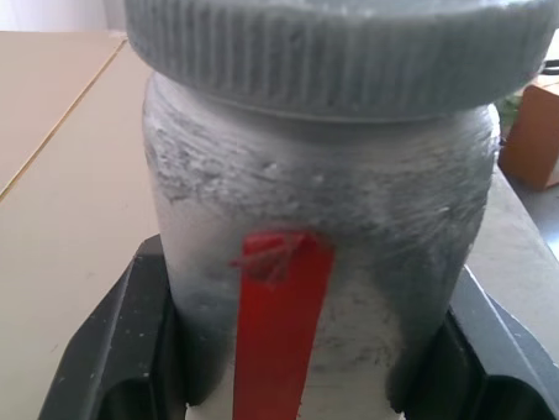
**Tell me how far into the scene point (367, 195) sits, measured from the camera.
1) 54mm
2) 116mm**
1

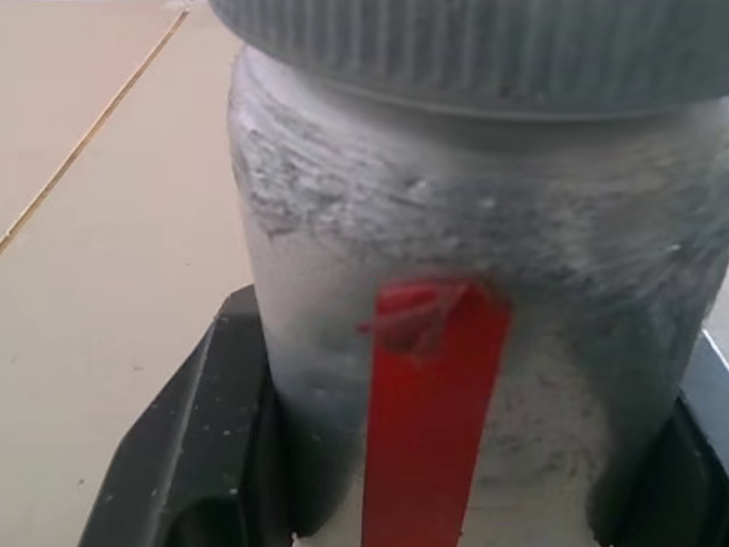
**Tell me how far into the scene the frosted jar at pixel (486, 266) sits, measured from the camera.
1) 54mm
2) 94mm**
1

